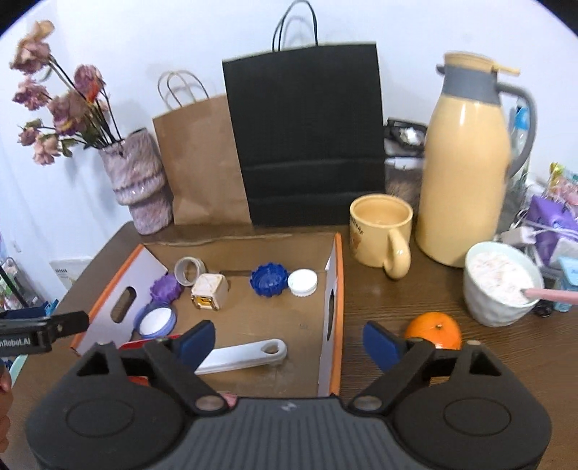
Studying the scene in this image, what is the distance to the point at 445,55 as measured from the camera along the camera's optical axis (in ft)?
0.76

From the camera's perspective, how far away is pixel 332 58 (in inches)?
12.56

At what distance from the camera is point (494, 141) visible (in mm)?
242

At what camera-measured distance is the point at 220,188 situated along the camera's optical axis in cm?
52.4

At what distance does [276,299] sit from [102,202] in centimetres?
70.4

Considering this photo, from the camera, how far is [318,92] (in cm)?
35.9

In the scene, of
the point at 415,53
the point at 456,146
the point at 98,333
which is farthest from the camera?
the point at 415,53

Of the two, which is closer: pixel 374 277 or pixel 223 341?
pixel 223 341

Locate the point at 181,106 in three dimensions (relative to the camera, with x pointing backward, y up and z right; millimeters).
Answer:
(-488, 343, -239)

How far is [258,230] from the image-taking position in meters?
0.53

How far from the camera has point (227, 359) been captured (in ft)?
0.93

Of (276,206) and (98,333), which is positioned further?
(276,206)

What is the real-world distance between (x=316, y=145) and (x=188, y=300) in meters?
0.33

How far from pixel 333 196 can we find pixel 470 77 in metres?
0.31

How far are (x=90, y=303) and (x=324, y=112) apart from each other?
1.838 ft

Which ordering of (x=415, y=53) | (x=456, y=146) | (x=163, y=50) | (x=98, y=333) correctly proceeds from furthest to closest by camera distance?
(x=163, y=50)
(x=415, y=53)
(x=98, y=333)
(x=456, y=146)

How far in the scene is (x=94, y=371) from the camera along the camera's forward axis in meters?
0.07

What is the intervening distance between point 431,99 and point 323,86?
245 mm

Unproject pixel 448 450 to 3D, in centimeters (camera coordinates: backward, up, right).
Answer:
(-3.6, -3.7, 3.1)

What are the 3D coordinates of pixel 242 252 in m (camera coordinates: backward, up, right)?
(-0.403, 0.013, -0.073)

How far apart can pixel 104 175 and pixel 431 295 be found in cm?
85.5

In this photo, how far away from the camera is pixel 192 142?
487 mm
